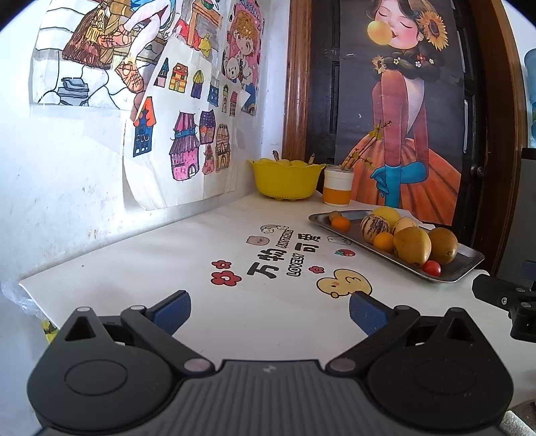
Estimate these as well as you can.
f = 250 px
If a laser dot intended for the cherry tomato at x=432, y=268 fell on the orange-and-white cup, would the dot be off to the right or left of where it should be?
left

If a gripper carried one of them right in front of its camera, which would leave less of the scene visible, the yellow fruit at x=412, y=242 or the yellow bowl at x=281, y=182?
the yellow bowl

Would the cherry tomato at x=432, y=268 have a bigger row number than the orange-and-white cup in an image array where row 0 is the top?
yes

If the image were flipped top to bottom before planning, on which side, right or left, would the striped melon appear?
right

In a depth map where nearer surfaces are rendered brighter, which of the cherry tomato at x=432, y=268 or the orange-and-white cup would appear darker?
the orange-and-white cup

Which statement about distance from the camera is false: the cherry tomato at x=432, y=268 is nearer or the orange-and-white cup is nearer?
the orange-and-white cup is nearer

